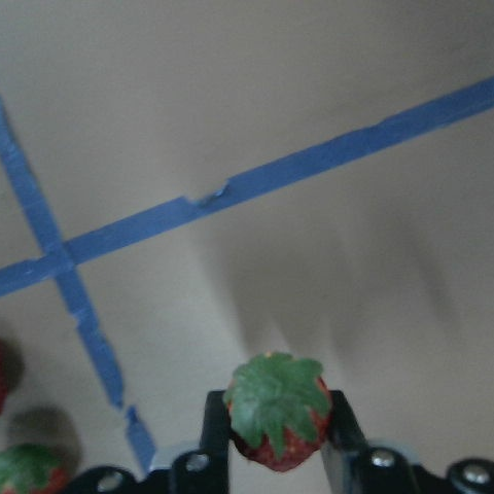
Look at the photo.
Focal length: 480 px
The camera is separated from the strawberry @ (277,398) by 123 mm.
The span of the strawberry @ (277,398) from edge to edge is 28 mm.
